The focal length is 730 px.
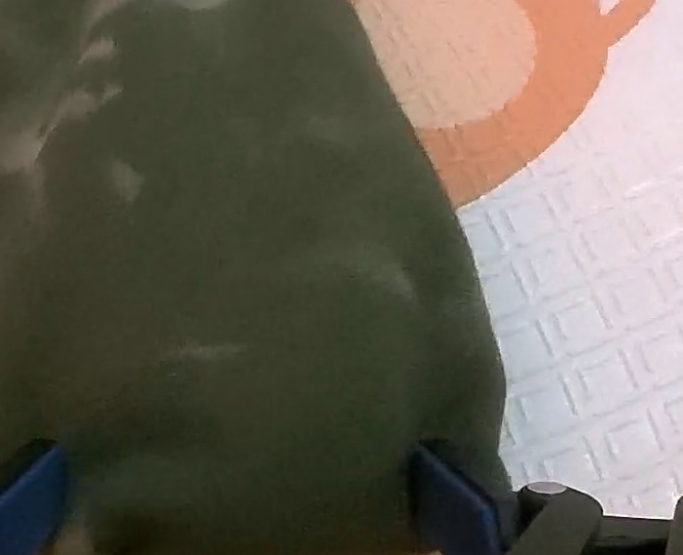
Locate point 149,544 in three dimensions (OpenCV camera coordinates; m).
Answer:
(-0.036, 0.051, 0.129)

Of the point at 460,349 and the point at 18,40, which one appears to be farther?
the point at 18,40

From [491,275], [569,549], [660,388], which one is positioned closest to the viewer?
[569,549]

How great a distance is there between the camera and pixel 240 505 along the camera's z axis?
0.13 metres

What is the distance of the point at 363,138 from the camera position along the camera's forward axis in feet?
0.53

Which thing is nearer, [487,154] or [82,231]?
[82,231]

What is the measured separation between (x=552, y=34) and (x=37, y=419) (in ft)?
0.60

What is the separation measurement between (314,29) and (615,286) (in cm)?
9.8

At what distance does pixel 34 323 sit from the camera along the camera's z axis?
0.14 meters

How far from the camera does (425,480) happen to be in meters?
0.12

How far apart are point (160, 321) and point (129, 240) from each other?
0.02 metres

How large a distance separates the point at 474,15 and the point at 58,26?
13.1cm

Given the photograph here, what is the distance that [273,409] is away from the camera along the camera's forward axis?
128mm

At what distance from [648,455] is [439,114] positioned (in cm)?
11.3

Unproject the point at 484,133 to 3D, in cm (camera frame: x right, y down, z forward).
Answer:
(4.1, -4.1, 20.1)

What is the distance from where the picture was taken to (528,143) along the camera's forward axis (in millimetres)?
196

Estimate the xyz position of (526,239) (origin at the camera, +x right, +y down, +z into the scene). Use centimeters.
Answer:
(4.7, -1.0, 18.0)

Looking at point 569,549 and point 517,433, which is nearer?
point 569,549

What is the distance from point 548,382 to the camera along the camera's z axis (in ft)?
0.52

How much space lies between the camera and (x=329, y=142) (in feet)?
0.52

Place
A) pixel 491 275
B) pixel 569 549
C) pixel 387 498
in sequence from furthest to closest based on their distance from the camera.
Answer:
pixel 491 275
pixel 387 498
pixel 569 549

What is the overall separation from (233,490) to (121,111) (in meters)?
0.09

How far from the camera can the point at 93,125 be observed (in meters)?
0.16
